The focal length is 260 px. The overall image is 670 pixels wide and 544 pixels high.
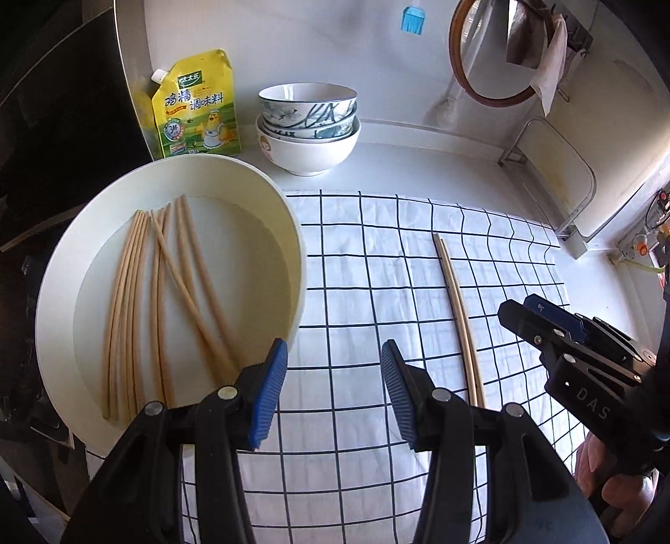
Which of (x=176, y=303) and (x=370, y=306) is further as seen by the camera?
(x=370, y=306)

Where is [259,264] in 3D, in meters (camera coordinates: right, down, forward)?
(-0.071, -0.015, 0.235)

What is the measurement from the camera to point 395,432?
0.651 feet

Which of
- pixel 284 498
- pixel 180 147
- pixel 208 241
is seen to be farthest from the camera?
pixel 180 147

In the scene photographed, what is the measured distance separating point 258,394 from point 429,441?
0.190 feet

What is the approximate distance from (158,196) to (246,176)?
0.425ft

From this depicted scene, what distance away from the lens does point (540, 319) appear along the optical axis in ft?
0.373

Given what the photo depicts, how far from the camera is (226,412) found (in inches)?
2.64

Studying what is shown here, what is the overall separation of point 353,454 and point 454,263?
0.805 ft

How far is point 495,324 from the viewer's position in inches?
10.39

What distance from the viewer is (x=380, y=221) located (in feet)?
0.987

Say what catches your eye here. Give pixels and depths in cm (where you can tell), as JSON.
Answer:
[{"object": "yellow seasoning pouch", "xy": [194, 104], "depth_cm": 26.4}, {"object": "wooden ring", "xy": [490, 50]}, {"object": "white basin", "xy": [63, 293]}]

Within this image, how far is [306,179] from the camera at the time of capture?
0.335 meters

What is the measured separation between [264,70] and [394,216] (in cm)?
28.1

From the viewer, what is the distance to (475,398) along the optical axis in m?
0.216

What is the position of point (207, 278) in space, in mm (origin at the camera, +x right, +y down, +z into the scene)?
(-118, -2, 218)

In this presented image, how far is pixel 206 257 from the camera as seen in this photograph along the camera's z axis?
230mm

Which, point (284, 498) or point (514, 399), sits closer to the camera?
point (284, 498)
